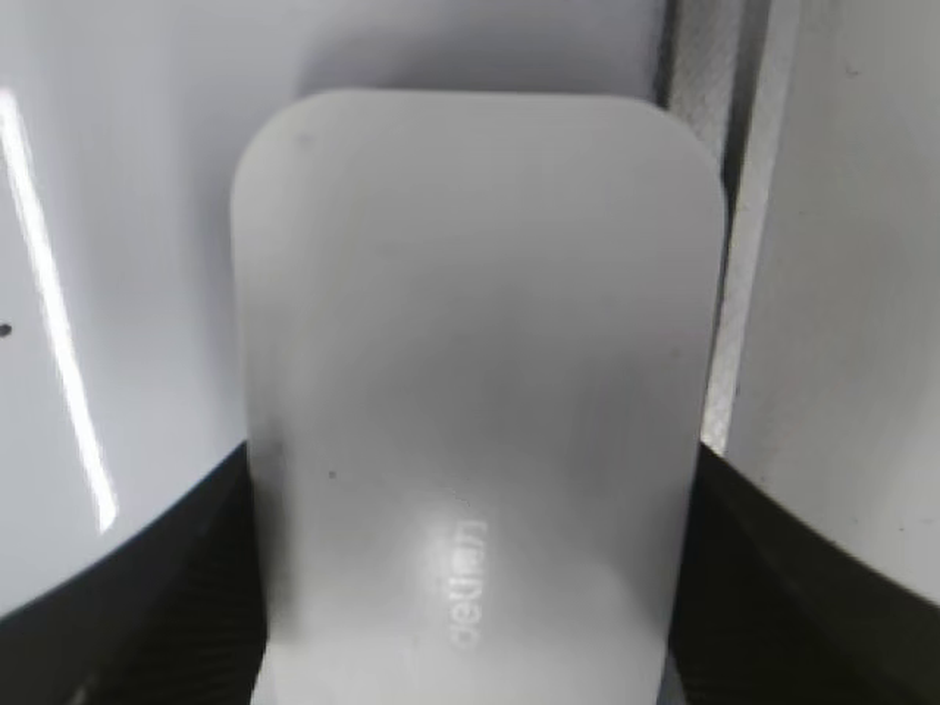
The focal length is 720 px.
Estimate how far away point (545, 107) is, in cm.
8.6
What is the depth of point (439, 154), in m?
0.09
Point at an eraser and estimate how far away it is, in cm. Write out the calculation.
Position in the image: (472, 382)
Endpoints: (248, 398), (702, 398)
Size in pixels = 702 - 248 = 454 px
True size ≈ 5.9 cm
Depth = focal length · true size / size in pixels = 720 · 5.9 / 454 = 9.4 cm
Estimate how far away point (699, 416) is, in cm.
9.4
